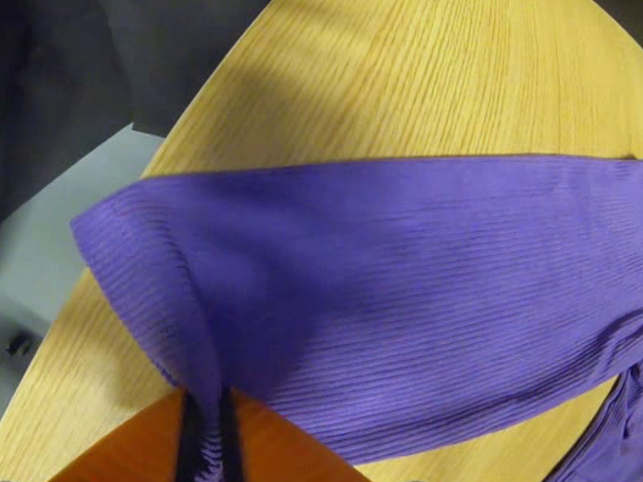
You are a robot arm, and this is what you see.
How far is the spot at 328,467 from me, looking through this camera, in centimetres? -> Close to 9 centimetres.
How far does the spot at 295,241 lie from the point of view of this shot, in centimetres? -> It's 15 centimetres away.
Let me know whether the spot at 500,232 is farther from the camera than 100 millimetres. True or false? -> True.
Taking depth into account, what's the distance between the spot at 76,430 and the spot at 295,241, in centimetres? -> Looks like 12 centimetres.
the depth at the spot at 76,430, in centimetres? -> Its depth is about 12 centimetres.
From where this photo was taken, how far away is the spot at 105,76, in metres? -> 0.58 metres, roughly.
